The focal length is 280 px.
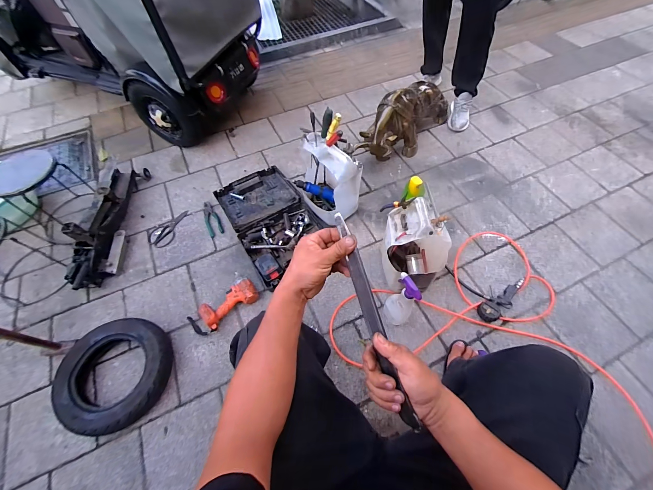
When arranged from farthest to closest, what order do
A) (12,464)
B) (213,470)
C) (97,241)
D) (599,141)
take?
1. (599,141)
2. (97,241)
3. (12,464)
4. (213,470)

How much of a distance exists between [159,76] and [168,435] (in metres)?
1.319

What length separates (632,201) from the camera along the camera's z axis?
1.292m

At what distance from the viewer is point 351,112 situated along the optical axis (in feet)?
5.274

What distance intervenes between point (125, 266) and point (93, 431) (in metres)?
0.576

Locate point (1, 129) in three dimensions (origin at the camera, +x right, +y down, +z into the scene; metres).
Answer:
(-1.907, -0.678, 1.647)

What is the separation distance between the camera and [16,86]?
1.728m

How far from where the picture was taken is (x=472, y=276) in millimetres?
1107

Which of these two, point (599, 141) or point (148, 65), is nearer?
point (148, 65)

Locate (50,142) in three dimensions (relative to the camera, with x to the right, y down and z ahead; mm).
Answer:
(-1391, -515, 1412)

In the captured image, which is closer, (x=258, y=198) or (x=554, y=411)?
(x=554, y=411)

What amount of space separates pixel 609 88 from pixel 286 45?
2038mm

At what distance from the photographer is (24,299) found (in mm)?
1136

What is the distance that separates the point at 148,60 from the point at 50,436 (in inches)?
52.15

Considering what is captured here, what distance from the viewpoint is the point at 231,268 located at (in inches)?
45.04

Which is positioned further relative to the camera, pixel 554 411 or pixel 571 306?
pixel 571 306

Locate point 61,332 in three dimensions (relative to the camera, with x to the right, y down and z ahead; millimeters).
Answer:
(-988, 326, 1044)

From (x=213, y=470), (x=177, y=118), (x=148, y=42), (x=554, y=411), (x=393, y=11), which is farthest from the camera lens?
(x=393, y=11)

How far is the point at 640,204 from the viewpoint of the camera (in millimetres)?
1282

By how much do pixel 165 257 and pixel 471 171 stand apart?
1473 millimetres

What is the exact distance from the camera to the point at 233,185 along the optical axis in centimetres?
130.8

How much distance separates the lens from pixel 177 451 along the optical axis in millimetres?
834

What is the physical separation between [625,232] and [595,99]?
3.286ft
